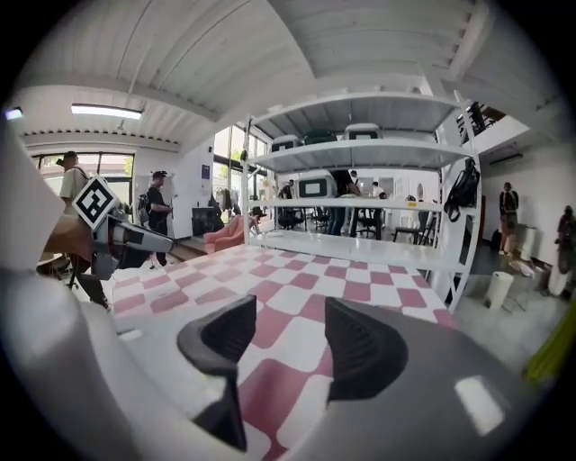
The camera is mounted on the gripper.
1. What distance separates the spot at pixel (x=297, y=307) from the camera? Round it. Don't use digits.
Thirty-five centimetres.
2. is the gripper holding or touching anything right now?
no, its jaws are open and there's nothing between them.
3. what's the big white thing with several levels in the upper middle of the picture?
it's a white shelving rack.
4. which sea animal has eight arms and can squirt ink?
an octopus
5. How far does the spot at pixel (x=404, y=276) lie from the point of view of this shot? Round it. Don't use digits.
Forty-five centimetres.
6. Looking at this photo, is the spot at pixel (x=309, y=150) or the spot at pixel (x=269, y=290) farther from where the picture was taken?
The spot at pixel (x=309, y=150).
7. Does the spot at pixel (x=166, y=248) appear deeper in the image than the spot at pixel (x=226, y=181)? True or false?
False.
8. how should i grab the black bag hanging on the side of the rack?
lift it by its strap
